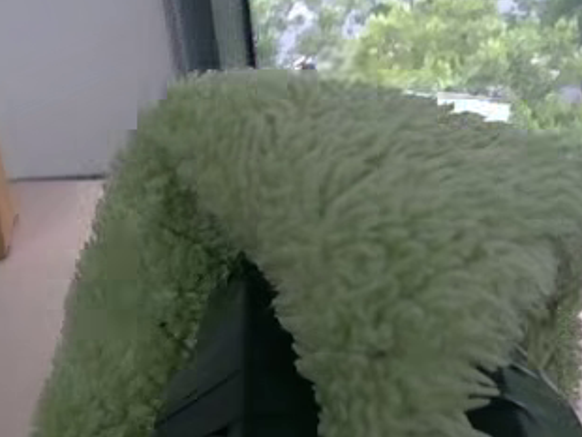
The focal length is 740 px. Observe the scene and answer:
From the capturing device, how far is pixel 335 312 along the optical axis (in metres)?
0.065

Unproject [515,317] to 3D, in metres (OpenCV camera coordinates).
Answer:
(0.019, 0.008, 0.064)

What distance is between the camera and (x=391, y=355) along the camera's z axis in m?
0.062

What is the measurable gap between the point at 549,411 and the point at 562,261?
1.6cm

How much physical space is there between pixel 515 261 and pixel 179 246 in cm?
4.4

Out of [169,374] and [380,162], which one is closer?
[380,162]

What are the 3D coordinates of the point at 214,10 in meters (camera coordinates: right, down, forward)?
(-0.094, -0.257, 0.903)

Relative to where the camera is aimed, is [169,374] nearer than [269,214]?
No

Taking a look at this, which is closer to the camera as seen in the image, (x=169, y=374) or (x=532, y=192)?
(x=532, y=192)

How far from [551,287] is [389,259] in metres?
0.015

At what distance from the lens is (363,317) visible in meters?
0.064

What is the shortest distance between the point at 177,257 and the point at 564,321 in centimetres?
4.6

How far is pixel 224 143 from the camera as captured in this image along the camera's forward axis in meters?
0.085

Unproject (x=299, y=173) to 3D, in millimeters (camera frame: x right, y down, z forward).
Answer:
(1, -5, 76)

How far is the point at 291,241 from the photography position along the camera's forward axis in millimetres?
71

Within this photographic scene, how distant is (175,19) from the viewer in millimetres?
817

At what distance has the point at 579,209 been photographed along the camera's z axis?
76mm

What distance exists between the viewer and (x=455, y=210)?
7.0cm

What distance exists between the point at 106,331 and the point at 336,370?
0.152 ft

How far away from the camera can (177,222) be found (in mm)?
94

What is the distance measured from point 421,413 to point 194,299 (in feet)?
0.135
